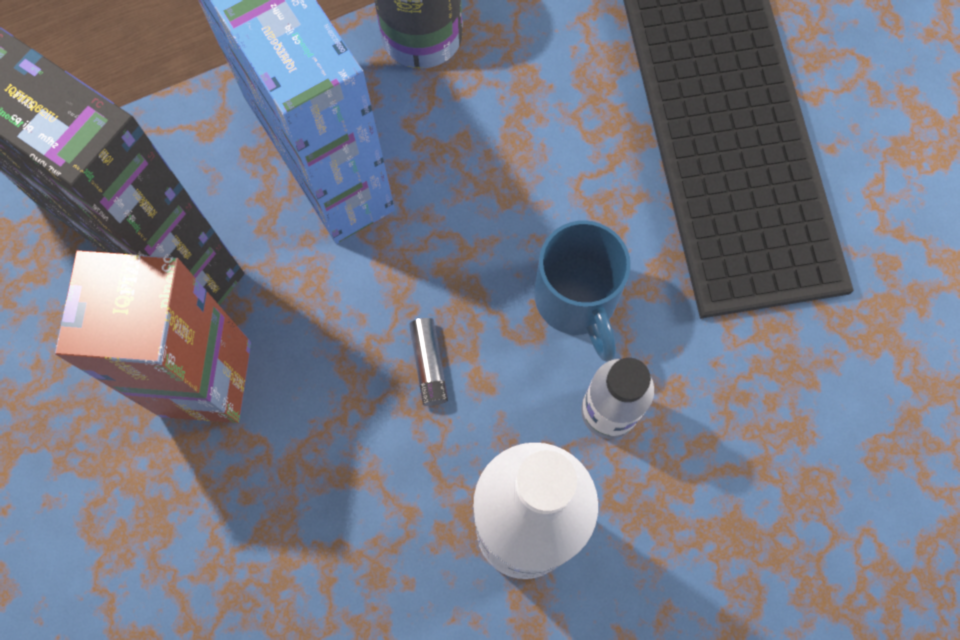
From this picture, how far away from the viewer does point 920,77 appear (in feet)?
2.908

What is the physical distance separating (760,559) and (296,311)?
0.428 m

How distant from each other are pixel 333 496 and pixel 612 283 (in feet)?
0.956

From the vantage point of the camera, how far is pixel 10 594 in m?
0.761

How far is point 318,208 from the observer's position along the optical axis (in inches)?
31.36

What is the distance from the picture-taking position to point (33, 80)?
57.7cm

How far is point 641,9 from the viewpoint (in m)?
0.892

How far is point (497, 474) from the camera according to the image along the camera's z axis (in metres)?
0.577

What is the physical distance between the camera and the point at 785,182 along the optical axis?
841 mm

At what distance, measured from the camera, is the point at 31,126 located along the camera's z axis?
1.863 ft

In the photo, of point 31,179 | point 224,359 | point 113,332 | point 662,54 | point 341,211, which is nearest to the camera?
point 113,332

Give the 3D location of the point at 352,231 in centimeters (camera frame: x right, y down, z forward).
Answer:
(-11.0, -7.6, 83.9)

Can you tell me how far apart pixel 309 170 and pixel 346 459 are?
23.8 cm

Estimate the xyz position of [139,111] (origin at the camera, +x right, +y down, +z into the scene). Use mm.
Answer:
(-308, -189, 882)

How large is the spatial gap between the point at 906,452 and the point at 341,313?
0.478 meters

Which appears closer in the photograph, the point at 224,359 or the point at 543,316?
the point at 224,359

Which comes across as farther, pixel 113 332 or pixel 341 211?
pixel 341 211
